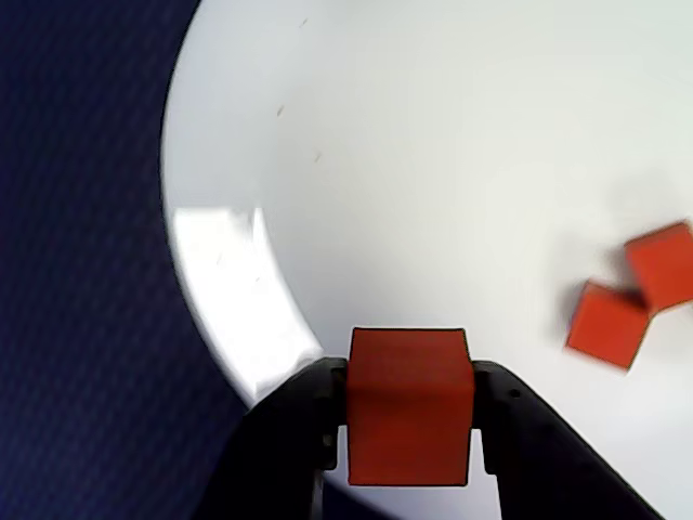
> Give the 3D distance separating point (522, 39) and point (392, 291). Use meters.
0.105
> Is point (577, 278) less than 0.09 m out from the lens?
no
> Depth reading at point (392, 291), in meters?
0.223
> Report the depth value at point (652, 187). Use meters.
0.186
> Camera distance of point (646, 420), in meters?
0.195
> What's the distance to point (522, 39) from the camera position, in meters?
0.193
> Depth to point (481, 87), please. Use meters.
0.201
